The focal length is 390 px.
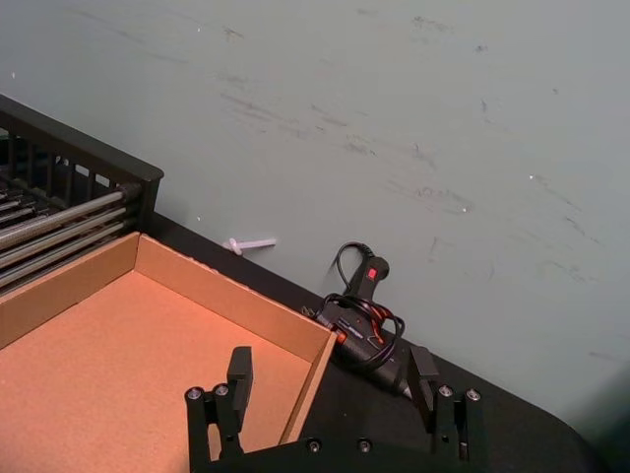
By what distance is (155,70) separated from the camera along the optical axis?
41.8 centimetres

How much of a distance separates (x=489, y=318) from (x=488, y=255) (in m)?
0.07

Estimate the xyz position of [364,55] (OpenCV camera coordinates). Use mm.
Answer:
(43, -170, 350)

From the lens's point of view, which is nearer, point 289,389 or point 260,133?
point 289,389

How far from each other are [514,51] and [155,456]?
39.5cm

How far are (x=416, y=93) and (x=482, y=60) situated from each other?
0.06 m

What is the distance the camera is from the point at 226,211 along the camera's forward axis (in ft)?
1.48

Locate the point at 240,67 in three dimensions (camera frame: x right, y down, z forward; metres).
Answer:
(-0.077, -0.176, 0.388)

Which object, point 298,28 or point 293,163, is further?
point 293,163

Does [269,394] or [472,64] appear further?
[472,64]

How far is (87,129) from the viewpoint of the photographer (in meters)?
0.47

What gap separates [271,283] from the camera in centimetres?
43.1

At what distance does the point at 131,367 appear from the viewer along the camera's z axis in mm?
275

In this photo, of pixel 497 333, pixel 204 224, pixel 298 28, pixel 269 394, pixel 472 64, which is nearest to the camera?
pixel 269 394

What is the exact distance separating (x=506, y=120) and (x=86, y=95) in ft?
1.51

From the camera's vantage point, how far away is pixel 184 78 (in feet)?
1.35

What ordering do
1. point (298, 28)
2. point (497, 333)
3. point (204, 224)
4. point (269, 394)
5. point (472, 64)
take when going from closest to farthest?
point (269, 394)
point (472, 64)
point (298, 28)
point (497, 333)
point (204, 224)

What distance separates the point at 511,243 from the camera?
0.37 meters

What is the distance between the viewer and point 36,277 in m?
0.27

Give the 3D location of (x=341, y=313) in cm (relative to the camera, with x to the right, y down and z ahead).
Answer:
(2.1, 6.5, 35.2)

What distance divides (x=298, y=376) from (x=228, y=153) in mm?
246

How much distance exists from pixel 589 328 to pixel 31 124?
56.2 cm

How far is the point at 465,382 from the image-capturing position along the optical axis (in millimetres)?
401
